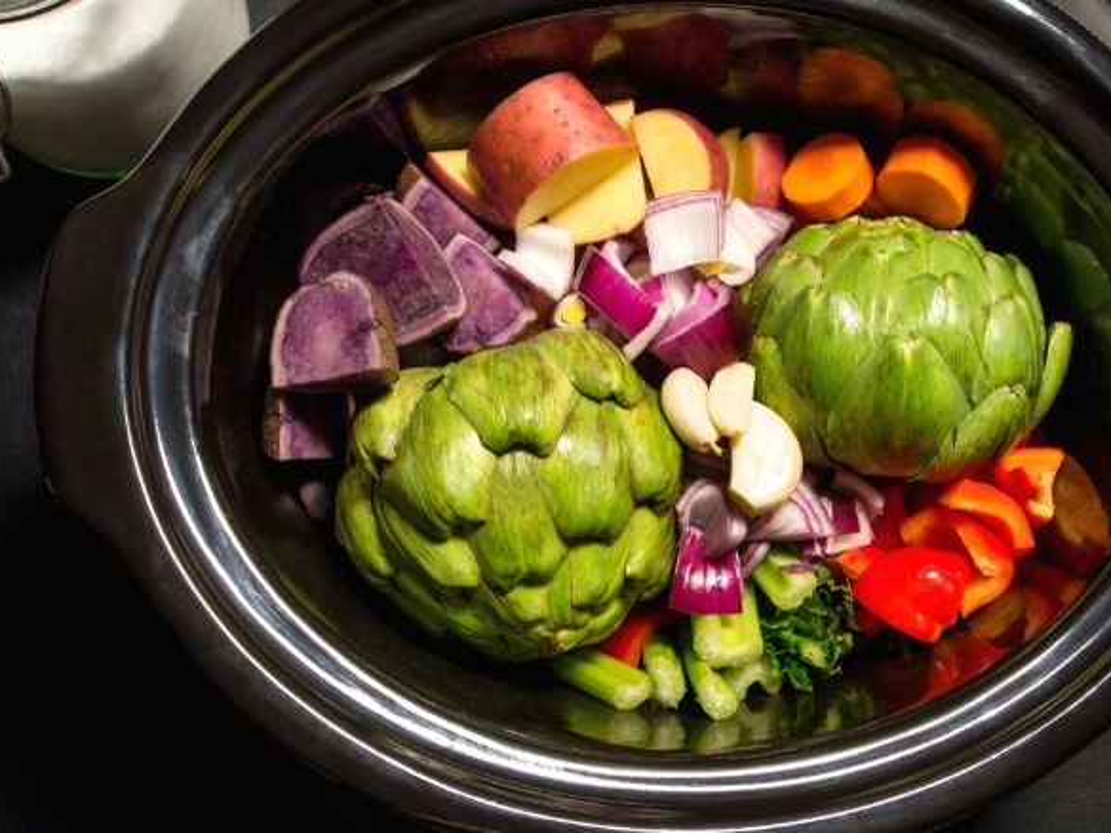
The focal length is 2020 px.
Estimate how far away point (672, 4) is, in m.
0.562
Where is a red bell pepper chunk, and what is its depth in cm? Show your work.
Position in the image: (916, 590)
Edges: (853, 592), (965, 586)
Apparent size = sqrt((965 - 853)**2 + (592 - 586)**2) = 112 px
Real size ~ 3.3 cm
Distance from the camera = focal length * real size / apparent size = 2020 * 3.3 / 112 = 59.5 cm
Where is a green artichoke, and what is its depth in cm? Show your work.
Position in the image: (514, 493)
Edges: (335, 527), (678, 463)
Apparent size = sqrt((678 - 335)**2 + (527 - 463)**2) = 349 px
Real size ~ 9.6 cm
Distance from the camera = focal length * real size / apparent size = 2020 * 9.6 / 349 = 55.6 cm
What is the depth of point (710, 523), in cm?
59.3
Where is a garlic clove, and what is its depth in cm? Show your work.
Position in the image: (765, 463)
Edges: (756, 516), (771, 409)
Apparent size = sqrt((771 - 756)**2 + (516 - 409)**2) = 108 px
Real size ~ 3.1 cm
Distance from the camera = focal length * real size / apparent size = 2020 * 3.1 / 108 = 58.0 cm
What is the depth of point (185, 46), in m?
0.604
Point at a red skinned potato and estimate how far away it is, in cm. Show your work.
Position in the image: (545, 149)
Edges: (480, 189), (607, 111)
Apparent size = sqrt((607 - 480)**2 + (189 - 111)**2) = 149 px
Real size ~ 4.3 cm
Distance from the camera = focal length * real size / apparent size = 2020 * 4.3 / 149 = 58.3 cm
